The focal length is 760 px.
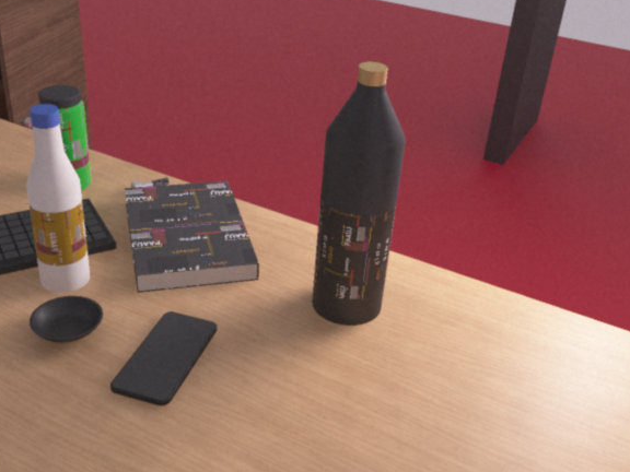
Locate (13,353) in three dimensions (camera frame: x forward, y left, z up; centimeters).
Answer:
(83.5, 33.4, -13.0)

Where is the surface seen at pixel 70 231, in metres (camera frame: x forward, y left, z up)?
(0.896, 0.291, 0.006)

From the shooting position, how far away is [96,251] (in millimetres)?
1007

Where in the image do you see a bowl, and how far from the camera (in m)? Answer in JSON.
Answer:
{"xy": [66, 318], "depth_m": 0.886}

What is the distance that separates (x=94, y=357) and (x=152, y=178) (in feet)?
1.396

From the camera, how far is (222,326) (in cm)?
90.0

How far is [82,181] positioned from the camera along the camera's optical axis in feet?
3.729

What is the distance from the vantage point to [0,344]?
2.775 ft

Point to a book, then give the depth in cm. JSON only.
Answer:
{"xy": [188, 236], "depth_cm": 101.3}

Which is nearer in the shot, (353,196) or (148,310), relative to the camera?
(353,196)

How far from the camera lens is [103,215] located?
1093mm

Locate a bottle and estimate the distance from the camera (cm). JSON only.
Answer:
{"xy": [56, 207], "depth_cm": 87.0}

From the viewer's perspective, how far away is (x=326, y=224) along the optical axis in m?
0.863

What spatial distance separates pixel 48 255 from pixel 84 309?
0.264 feet

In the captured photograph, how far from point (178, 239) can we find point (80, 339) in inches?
8.16

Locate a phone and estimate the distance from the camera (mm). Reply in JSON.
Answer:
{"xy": [164, 358], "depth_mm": 833}

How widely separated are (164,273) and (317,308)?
196 mm

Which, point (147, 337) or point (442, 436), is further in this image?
point (147, 337)

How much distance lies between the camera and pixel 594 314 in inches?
95.12

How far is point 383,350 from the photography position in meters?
0.884
